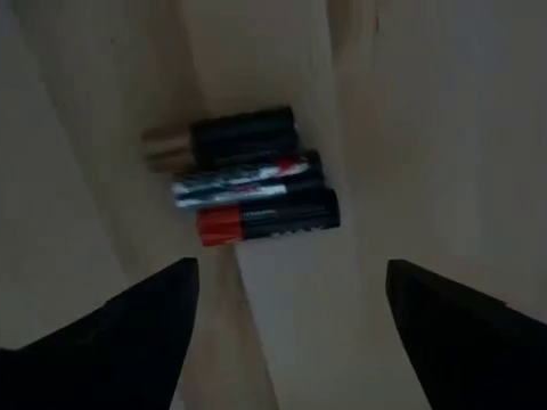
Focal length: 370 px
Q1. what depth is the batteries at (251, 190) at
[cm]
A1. approx. 11.0 cm

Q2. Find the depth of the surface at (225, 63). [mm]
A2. approx. 110 mm

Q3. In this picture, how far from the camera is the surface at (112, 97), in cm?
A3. approx. 11.3 cm

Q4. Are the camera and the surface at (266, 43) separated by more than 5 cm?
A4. yes

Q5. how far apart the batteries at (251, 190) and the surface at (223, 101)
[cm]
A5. approx. 3.0 cm

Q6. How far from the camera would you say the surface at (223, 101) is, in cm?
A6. approx. 11.5 cm

